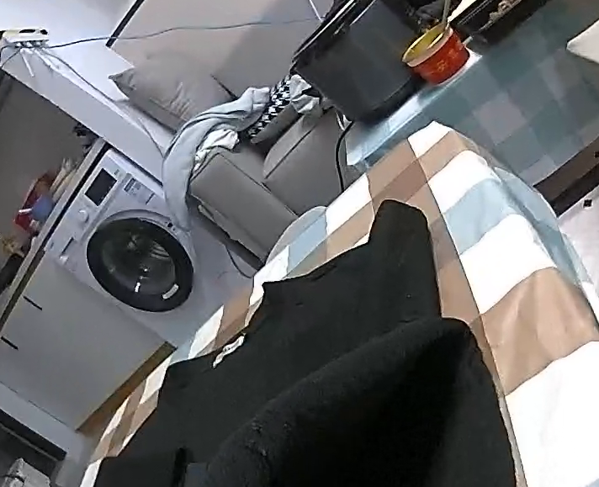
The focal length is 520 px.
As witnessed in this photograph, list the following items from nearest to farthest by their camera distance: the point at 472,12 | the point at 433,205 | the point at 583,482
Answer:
1. the point at 583,482
2. the point at 433,205
3. the point at 472,12

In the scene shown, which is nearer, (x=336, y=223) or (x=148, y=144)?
(x=336, y=223)

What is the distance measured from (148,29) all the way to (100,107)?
2.038 feet

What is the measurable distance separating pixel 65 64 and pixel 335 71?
147.0cm

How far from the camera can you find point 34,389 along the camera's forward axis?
2.824 meters

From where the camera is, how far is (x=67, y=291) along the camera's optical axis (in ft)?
8.091

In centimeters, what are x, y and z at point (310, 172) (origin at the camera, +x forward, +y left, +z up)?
(180.4, -4.0, 24.9)

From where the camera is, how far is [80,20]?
2.362m

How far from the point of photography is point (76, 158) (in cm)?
229.2

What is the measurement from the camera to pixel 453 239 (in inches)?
14.26

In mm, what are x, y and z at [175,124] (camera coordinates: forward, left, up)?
(2176, 521, 532)

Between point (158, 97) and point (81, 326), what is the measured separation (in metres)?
1.312

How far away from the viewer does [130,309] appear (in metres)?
2.373

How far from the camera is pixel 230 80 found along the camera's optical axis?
2365mm

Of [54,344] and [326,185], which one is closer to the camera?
[326,185]

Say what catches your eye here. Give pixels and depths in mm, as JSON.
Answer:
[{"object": "small red tub", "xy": [437, 57], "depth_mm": 910}]

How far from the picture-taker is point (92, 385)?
109.71 inches

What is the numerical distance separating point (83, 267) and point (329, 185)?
1268mm
